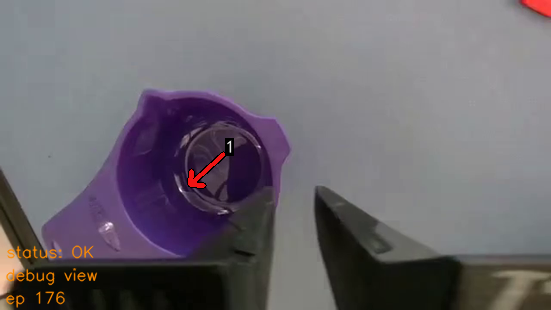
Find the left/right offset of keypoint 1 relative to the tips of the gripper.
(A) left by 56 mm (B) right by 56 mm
(A)
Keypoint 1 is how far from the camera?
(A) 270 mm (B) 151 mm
(B)
